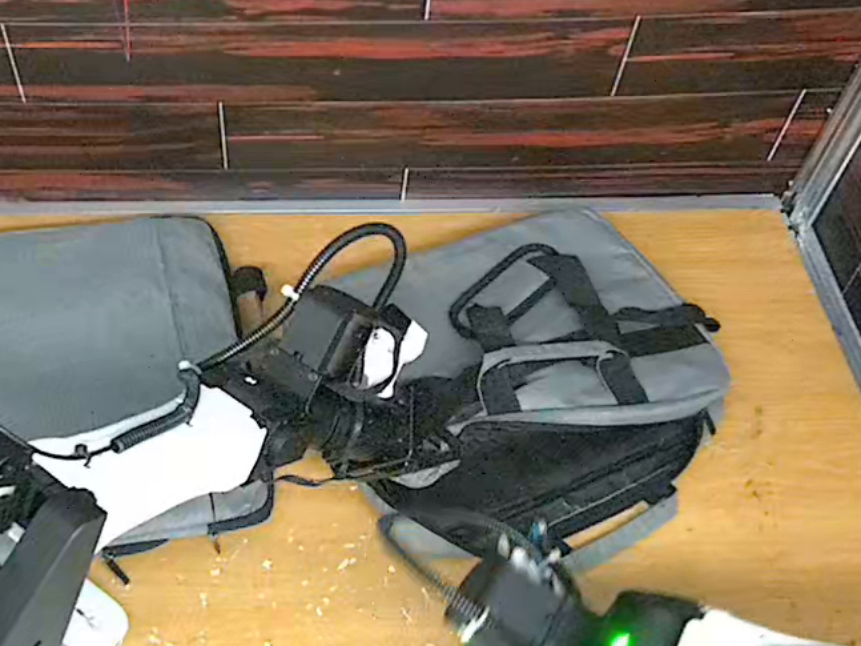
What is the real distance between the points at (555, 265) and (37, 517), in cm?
71.5
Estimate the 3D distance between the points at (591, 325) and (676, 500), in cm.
19.0
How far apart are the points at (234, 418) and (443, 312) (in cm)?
45.0
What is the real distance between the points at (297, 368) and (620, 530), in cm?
41.2
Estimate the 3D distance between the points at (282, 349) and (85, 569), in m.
0.267
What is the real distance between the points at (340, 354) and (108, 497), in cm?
25.8
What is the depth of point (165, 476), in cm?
58.4
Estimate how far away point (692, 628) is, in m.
0.584
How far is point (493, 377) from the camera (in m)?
0.896
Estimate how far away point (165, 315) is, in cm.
102.6
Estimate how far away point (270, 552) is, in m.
0.935
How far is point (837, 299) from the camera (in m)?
1.188
